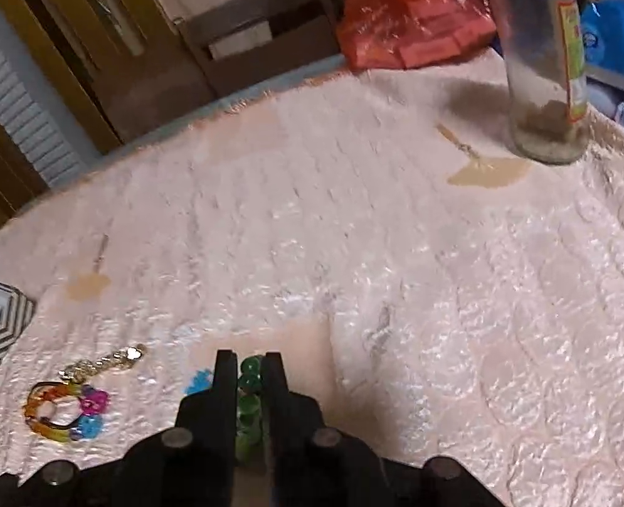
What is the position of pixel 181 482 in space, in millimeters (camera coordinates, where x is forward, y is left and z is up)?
(67, 26, -48)

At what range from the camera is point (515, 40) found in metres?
0.214

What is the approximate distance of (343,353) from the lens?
20.2cm

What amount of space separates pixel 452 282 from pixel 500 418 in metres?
0.085

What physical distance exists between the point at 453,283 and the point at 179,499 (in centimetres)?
18.6

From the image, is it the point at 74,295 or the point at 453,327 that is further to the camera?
the point at 74,295

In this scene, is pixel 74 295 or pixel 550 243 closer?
pixel 550 243

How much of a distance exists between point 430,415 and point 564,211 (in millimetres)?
162

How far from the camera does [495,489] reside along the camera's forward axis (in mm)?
127

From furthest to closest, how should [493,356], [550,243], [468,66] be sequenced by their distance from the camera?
[468,66]
[550,243]
[493,356]

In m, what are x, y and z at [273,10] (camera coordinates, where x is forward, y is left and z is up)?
(0.815, 0.070, 0.601)

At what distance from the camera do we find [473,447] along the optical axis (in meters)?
0.145

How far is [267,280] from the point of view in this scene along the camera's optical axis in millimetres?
264

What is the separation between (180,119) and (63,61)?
2.165 feet

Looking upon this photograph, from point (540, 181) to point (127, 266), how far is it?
1.204 feet

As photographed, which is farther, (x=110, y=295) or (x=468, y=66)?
(x=468, y=66)

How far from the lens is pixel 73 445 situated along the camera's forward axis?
20.3cm

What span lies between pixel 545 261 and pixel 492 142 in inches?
5.32

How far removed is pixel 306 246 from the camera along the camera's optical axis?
0.275 metres

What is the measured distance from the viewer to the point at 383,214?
273 millimetres

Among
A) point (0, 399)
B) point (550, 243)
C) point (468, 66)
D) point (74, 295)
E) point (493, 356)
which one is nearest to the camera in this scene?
point (493, 356)

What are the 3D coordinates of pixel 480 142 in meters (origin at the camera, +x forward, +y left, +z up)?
(0.296, -0.146, 0.092)

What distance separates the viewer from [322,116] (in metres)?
0.425
